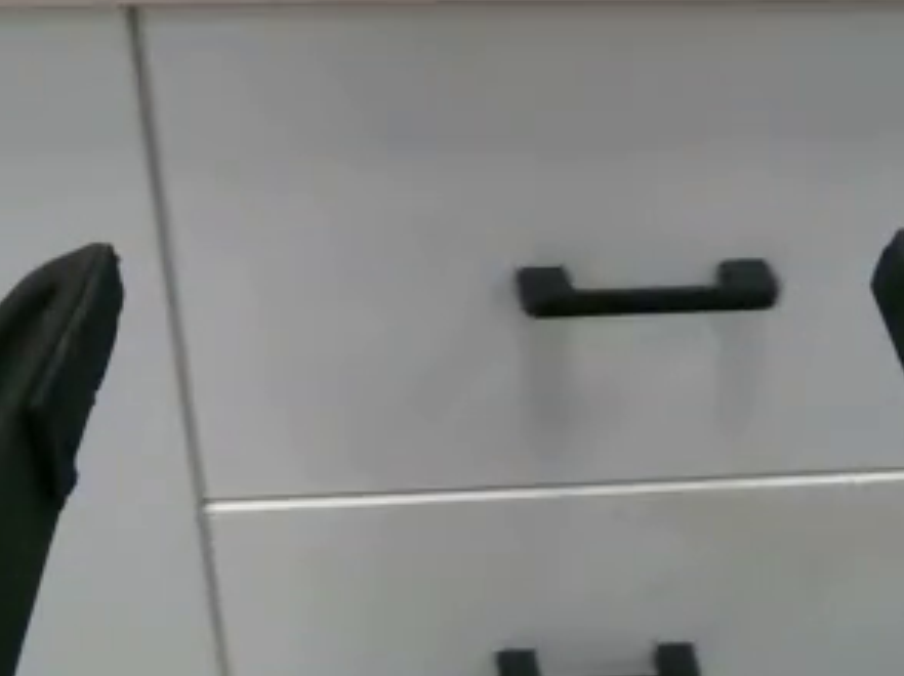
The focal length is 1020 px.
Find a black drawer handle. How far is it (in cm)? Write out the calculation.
Pixel: (748, 278)
Opposite edges: (518, 294), (779, 283)
Apparent span = sqrt((779 - 518)**2 + (294 - 283)**2) = 261 px
Actual span ~ 10.2 cm
Distance from the camera = focal length * actual span / apparent span = 1020 * 10.2 / 261 = 39.9 cm
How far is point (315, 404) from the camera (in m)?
0.429
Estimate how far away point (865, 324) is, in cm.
42.2
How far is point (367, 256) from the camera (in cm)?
38.9
